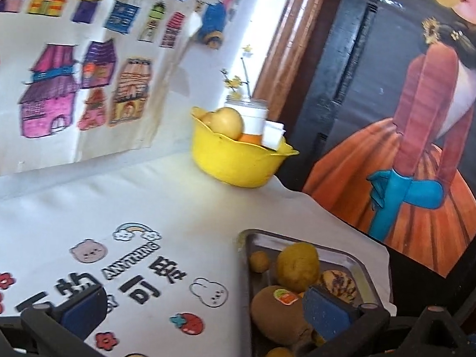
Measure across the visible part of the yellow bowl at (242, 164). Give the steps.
True span ≈ 16.6 cm
Edges: (192, 145), (278, 167)
Span in pixels = √((278 − 192)² + (167 − 145)²) = 89 px
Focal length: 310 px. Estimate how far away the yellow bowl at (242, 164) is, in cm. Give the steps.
Distance from the camera = focal length × true span / span in pixels = 310 × 16.6 / 89 = 57.8 cm
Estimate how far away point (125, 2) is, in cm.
30.8
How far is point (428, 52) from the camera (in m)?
0.597
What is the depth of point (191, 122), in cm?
61.7
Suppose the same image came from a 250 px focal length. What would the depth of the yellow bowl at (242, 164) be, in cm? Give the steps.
Distance from the camera = focal length × true span / span in pixels = 250 × 16.6 / 89 = 46.6 cm
